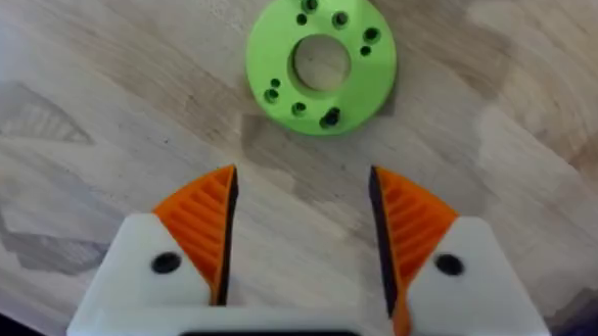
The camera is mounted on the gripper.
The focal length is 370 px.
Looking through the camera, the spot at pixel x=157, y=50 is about 248 mm away.
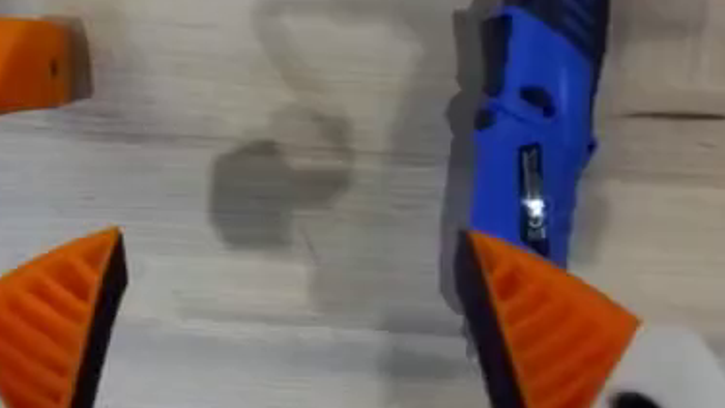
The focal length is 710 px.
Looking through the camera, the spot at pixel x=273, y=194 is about 357 mm away.
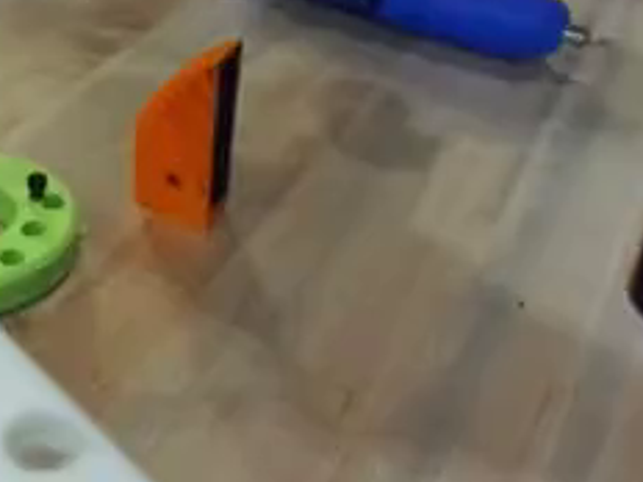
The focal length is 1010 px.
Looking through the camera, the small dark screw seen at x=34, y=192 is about 411 mm away.
